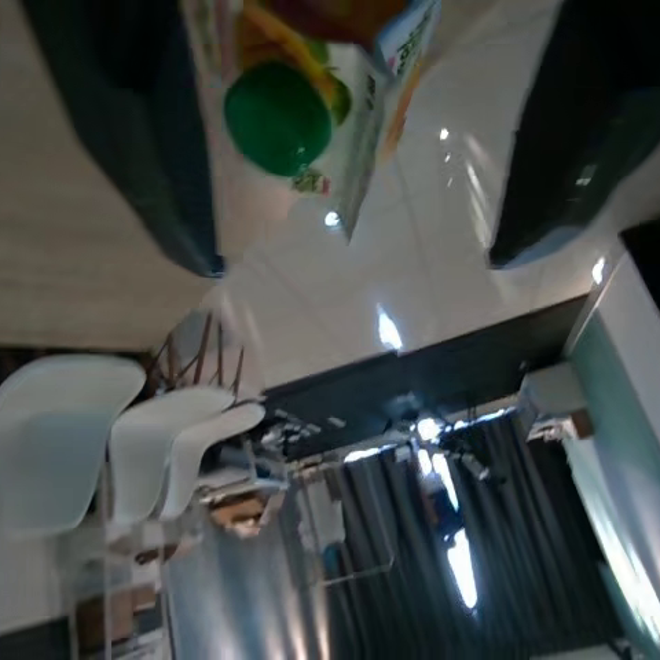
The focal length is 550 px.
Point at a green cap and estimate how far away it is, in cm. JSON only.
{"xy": [277, 116], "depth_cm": 14.7}
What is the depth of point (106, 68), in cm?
6.9
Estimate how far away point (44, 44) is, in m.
0.070
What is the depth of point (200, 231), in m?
0.099
